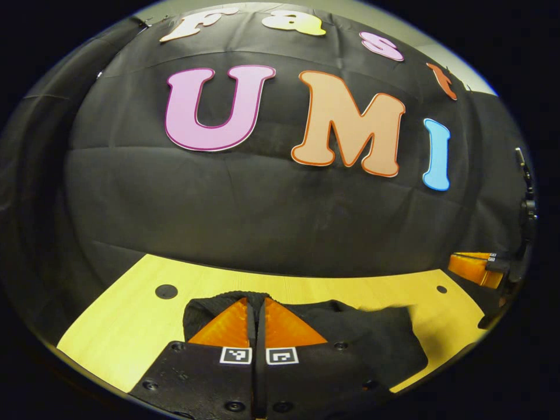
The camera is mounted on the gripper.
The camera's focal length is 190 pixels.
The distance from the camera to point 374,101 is 39.3 cm.
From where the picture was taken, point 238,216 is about 43.7 cm away.
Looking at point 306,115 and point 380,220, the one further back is point 380,220.
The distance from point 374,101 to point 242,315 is 60.4 cm.
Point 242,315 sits 10.1 cm from the camera.
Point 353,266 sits 52.0 cm from the camera.
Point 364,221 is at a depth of 48.4 cm.
